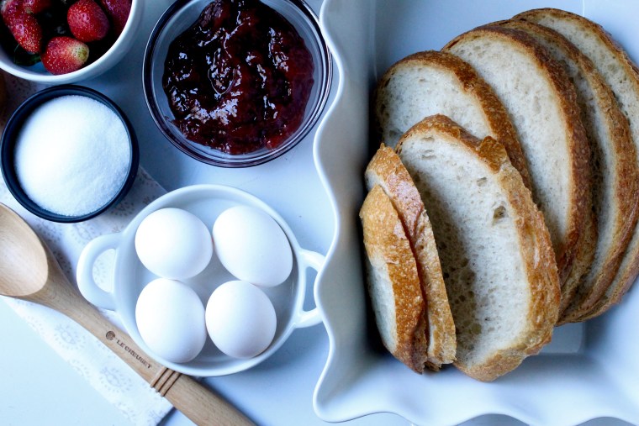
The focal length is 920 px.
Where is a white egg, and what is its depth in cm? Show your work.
Position in the image: (171, 320)
Edge pixels: (154, 280), (189, 360)
Size in pixels = √((189 − 154)² + (360 − 280)²) = 87 px
Physical size ≈ 5.6 cm
Distance from the camera = focal length × physical size / size in pixels = 920 × 5.6 / 87 = 59.2 cm
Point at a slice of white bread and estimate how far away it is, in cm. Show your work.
Position in the image: (540, 127)
Edge pixels: (497, 26), (578, 253)
Size in pixels = √((578 − 497)² + (253 − 26)²) = 241 px
Physical size ≈ 13.9 cm
Distance from the camera = focal length × physical size / size in pixels = 920 × 13.9 / 241 = 53.1 cm
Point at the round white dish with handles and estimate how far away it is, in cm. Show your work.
Position in the image: (201, 282)
Edge pixels: (80, 257), (319, 311)
Size in pixels = √((319 − 80)² + (311 − 257)²) = 245 px
Physical size ≈ 16.2 cm
Distance from the camera = focal length × physical size / size in pixels = 920 × 16.2 / 245 = 60.8 cm
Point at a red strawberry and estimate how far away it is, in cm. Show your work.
Position in the image: (65, 55)
Edge pixels: (42, 60), (88, 49)
Size in pixels = √((88 − 42)² + (60 − 49)²) = 47 px
Physical size ≈ 3.0 cm
Distance from the camera = focal length × physical size / size in pixels = 920 × 3.0 / 47 = 58.7 cm
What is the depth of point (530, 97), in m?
0.54
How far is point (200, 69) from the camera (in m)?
0.60
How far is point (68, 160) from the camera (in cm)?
59.6
